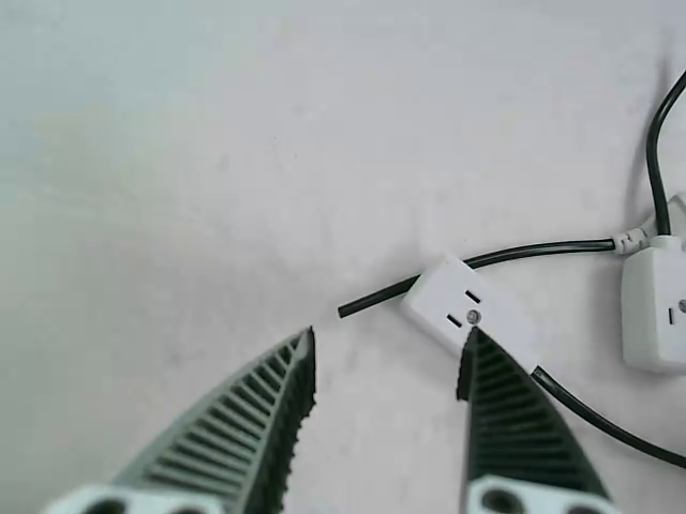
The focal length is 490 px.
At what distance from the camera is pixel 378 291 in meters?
0.188

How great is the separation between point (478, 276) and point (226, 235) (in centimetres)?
9.8

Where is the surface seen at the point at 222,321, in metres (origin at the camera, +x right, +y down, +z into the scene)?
(-0.042, 0.027, 0.187)

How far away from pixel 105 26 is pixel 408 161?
14.6 centimetres

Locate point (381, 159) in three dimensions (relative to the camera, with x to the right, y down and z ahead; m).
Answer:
(0.020, -0.039, 0.204)

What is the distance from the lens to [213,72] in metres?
0.211

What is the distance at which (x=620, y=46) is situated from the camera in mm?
212

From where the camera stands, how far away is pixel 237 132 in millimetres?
205

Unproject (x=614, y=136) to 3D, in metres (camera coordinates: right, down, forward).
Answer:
(0.118, -0.048, 0.205)

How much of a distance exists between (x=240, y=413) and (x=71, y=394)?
118 millimetres

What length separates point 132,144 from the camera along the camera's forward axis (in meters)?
0.203

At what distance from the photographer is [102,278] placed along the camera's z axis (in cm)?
19.0

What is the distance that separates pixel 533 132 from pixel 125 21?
0.599 ft

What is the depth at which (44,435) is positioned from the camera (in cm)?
17.7

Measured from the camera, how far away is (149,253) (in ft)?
0.632

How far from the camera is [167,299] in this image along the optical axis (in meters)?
0.188

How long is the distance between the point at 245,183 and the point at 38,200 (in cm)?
8.3

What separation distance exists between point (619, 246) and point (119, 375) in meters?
0.199
